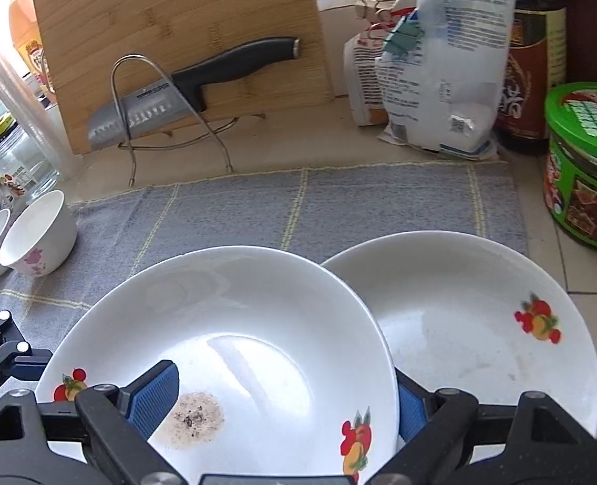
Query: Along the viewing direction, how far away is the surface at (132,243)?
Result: roughly 37.1 centimetres
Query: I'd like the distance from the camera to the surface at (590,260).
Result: roughly 21.1 centimetres
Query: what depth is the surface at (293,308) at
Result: roughly 15.7 centimetres
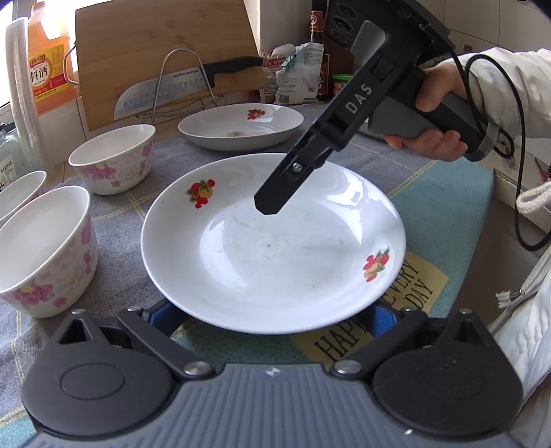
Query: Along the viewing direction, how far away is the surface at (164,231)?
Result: roughly 16.5 centimetres
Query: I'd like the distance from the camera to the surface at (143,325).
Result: roughly 8.0 centimetres
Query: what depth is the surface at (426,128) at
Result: roughly 16.4 centimetres
